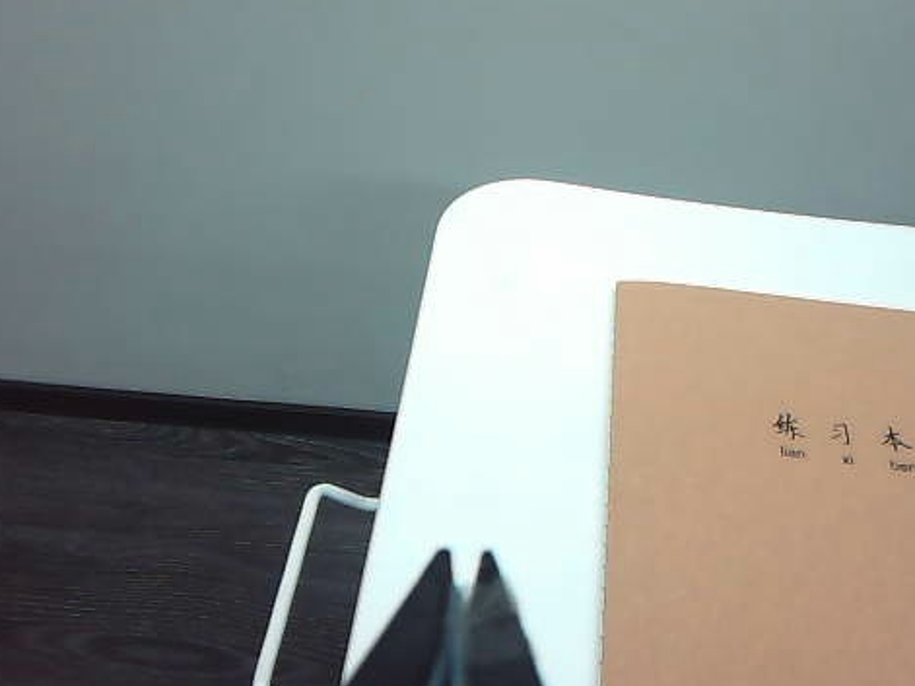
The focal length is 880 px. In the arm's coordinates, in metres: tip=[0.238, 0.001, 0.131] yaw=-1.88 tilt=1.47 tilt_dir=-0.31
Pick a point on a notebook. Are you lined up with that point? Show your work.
Notebook: pixel (847, 515)
Going straight down, the gripper lands: below the picture
Error right in the picture ≈ 0.121 m
Error up in the picture ≈ 0.153 m
Picture right, in the arm's axes = (cos(yaw), sin(yaw)) = (cos(-1.88), sin(-1.88)) = (-0.304, -0.953)
Picture up, in the arm's axes = (-sin(yaw), cos(yaw)) = (0.953, -0.304)
Move = error right × picture right + error up × picture up = 0.121 × (-0.304, -0.953) + 0.153 × (0.953, -0.304) = (0.109, -0.162) m
Target = tip + move = (0.238, 0.001) + (0.109, -0.162) = (0.347, -0.161) m
Length of the move = √(0.109² + (-0.162)²) = 0.195 m
Lined up (within 0.02 m)? 0.195 ≥ 0.02, so no
